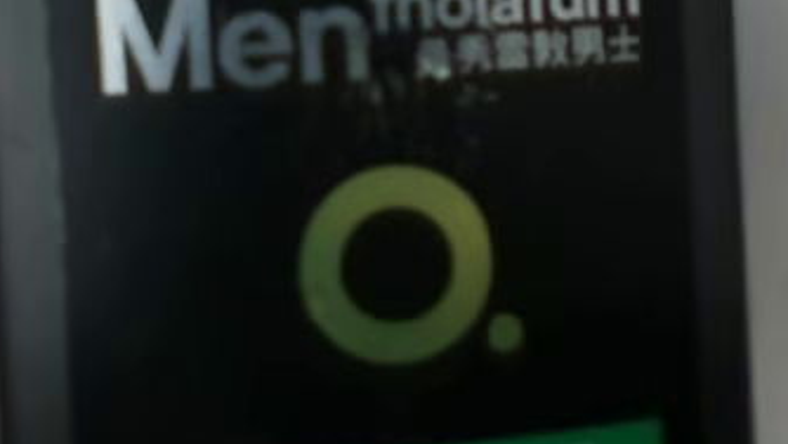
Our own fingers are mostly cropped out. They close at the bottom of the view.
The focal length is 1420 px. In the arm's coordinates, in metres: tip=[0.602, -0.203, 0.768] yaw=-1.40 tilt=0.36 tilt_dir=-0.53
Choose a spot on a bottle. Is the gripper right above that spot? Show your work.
Bottle: at (355, 95)
Going straight down, the gripper lands at: (388, 428)
Error right in the image ≈ -0.004 m
Error up in the image ≈ 0.029 m
Image right, in the arm's axes = (cos(yaw), sin(yaw)) = (cos(-1.40), sin(-1.40)) = (0.170, -0.985)
Image up, in the arm's axes = (-sin(yaw), cos(yaw)) = (0.985, 0.170)
Move = error right × image right + error up × image up = -0.004 × (0.170, -0.985) + 0.029 × (0.985, 0.170) = (0.028, 0.009) m
Target = tip + move = (0.602, -0.203) + (0.028, 0.009) = (0.630, -0.194) m
Length of the move = √(0.028² + 0.009²) = 0.029 m
Lined up (within 0.02 m)? 0.029 ≥ 0.02, so no
